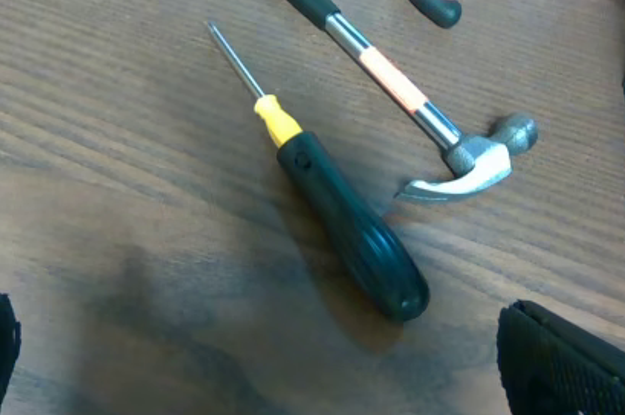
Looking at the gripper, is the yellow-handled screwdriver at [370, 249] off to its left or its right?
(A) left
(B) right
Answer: (B) right
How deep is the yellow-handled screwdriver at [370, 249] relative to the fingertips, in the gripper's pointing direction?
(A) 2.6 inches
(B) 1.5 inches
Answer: (A) 2.6 inches
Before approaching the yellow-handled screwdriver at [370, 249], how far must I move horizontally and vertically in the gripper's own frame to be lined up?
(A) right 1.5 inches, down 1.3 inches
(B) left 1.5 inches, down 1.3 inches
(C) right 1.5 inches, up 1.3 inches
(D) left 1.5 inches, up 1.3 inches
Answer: (A) right 1.5 inches, down 1.3 inches
